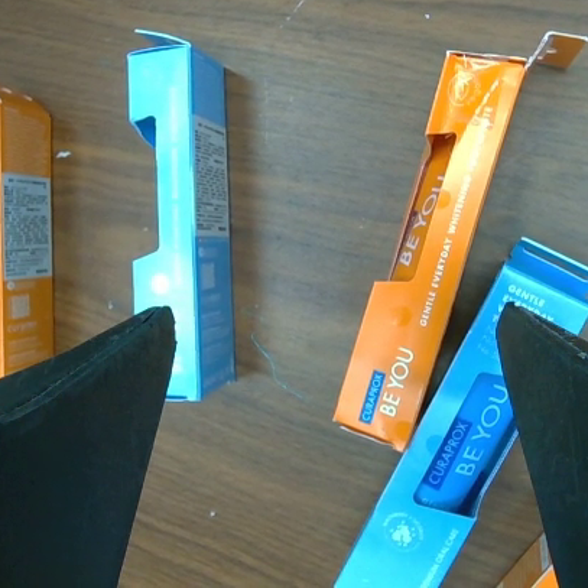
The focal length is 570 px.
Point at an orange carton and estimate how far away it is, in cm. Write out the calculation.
Position in the image: (406, 317)
Opposite edges: (347, 428), (512, 58)
Size in pixels = sqrt((512 - 347)**2 + (428 - 58)**2) = 405 px
Actual size ~ 15.9 cm
Distance = focal length * actual size / size in pixels = 570 * 15.9 / 405 = 22.4 cm
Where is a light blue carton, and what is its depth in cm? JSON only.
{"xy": [416, 530], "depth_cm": 22.9}
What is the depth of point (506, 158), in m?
0.250
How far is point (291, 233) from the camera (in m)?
0.278
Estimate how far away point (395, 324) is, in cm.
22.7
